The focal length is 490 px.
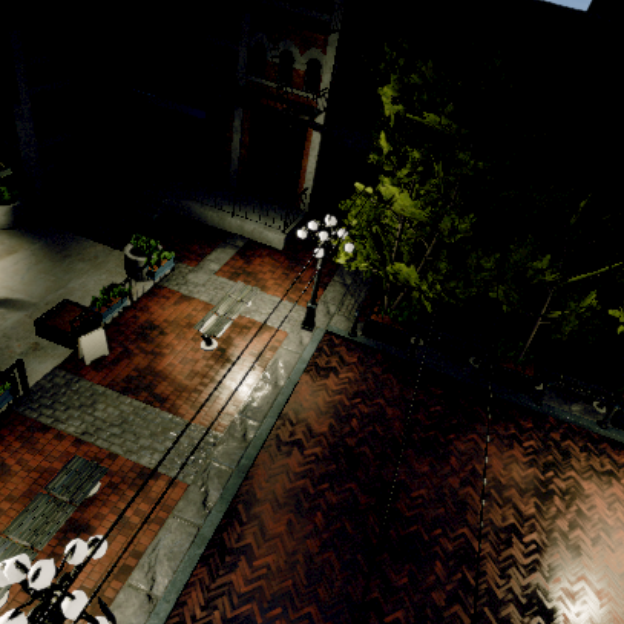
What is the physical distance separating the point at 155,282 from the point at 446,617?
11012mm

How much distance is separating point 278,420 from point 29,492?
4866 millimetres

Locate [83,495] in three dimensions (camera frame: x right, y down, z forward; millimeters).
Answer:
(-3886, 3102, 9378)

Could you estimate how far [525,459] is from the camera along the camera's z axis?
1211 centimetres

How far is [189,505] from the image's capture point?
33.1ft

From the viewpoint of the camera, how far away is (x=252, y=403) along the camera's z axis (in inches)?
476

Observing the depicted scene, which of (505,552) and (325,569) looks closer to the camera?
(325,569)

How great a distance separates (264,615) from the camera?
8.98m

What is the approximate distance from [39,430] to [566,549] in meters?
11.2

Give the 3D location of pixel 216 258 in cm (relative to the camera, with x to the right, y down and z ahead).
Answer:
(-300, -187, 1629)

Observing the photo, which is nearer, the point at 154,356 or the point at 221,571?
the point at 221,571

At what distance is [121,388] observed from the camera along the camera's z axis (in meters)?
11.9

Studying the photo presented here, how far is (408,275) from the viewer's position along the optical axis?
12576 mm

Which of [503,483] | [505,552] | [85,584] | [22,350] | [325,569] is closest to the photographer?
[85,584]

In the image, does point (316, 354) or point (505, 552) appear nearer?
point (505, 552)

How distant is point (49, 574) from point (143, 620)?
3.82m

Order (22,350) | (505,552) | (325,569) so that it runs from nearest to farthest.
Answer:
(325,569), (505,552), (22,350)

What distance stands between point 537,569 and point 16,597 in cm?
929

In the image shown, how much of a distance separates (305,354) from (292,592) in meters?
5.69

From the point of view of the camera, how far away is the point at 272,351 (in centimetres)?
1349

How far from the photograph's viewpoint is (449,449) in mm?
12022

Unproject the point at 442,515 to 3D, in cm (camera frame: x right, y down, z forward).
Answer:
(284, 426, 1072)

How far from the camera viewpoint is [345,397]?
12802 mm
